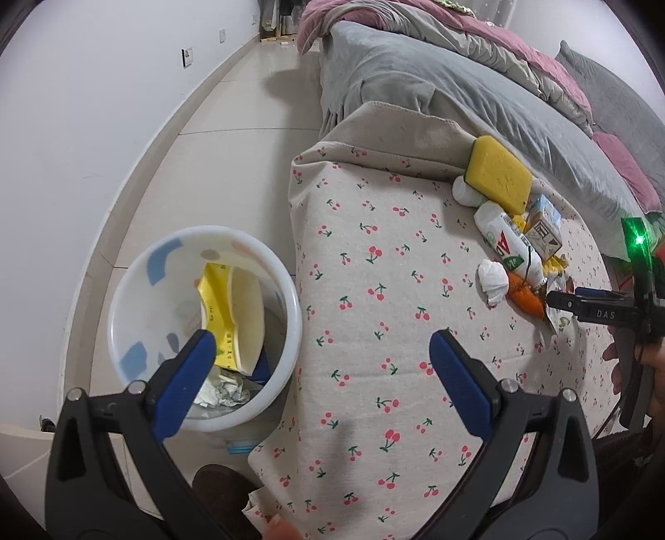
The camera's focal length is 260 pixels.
Report the depth value at pixel column 464, row 126. In inches, please. Just the number.
9.1
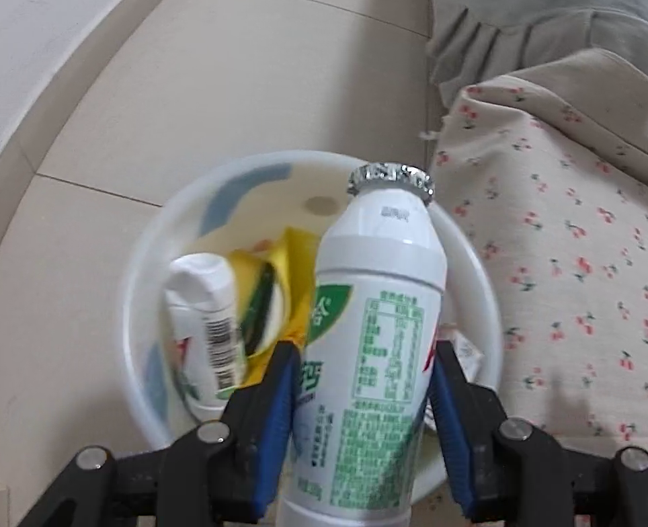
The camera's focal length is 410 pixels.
Report the depth value at pixel column 312, row 476. In inches, please. Just the number.
3.7
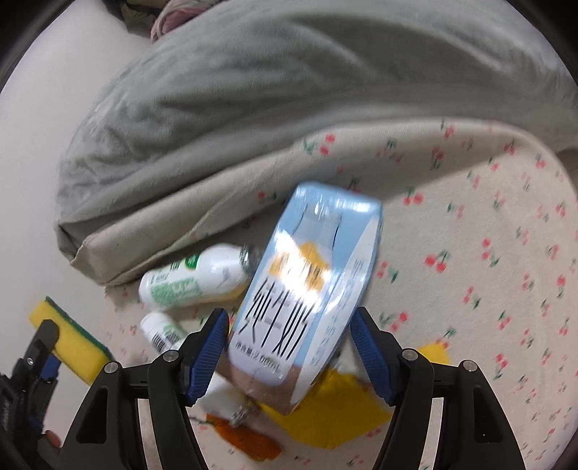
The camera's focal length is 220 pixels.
Report the depth value at pixel column 255, row 188. In inches, please. Just the number.
4.7
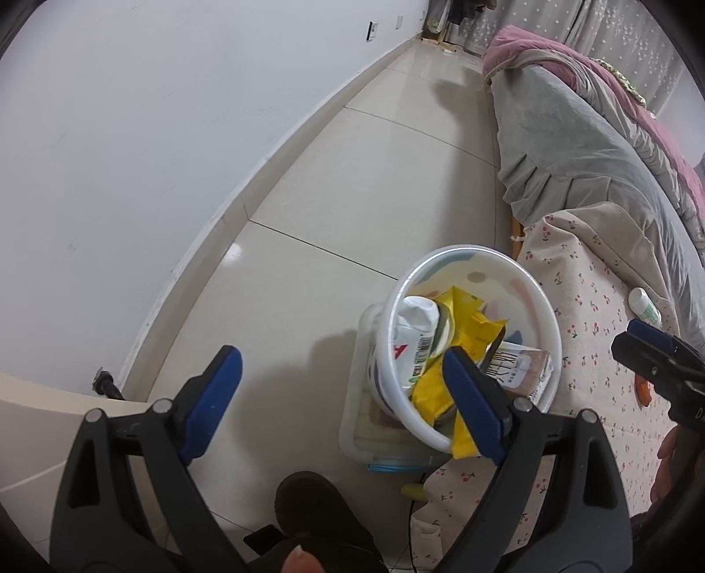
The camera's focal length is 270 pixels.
Report the depth value at pixel column 538, row 306. In inches, please. Just the number.
8.6
